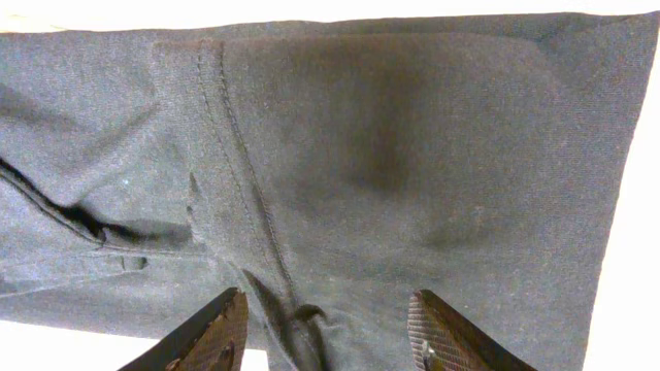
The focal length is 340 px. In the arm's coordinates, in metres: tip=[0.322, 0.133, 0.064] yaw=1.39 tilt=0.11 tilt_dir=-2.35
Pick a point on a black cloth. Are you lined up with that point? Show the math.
Black cloth: at (335, 165)
Spot straight below the gripper: (340, 211)
Offset right in the image ≈ -0.002 m
Offset up in the image ≈ 0.022 m
Image right, in the arm's axes = (cos(yaw), sin(yaw)) = (cos(1.39), sin(1.39)) = (0.180, 0.984)
Image up, in the arm's axes = (-sin(yaw), cos(yaw)) = (-0.984, 0.180)
Move = offset right × image right + offset up × image up = -0.002 × (0.180, 0.984) + 0.022 × (-0.984, 0.180) = (-0.022, 0.002) m
New position = tip + move = (0.322, 0.133) + (-0.022, 0.002) = (0.300, 0.135) m
Distance to move = √((-0.022)² + 0.002²) = 0.022 m
Lined up (within 0.02 m)? 0.022 ≥ 0.02, so no
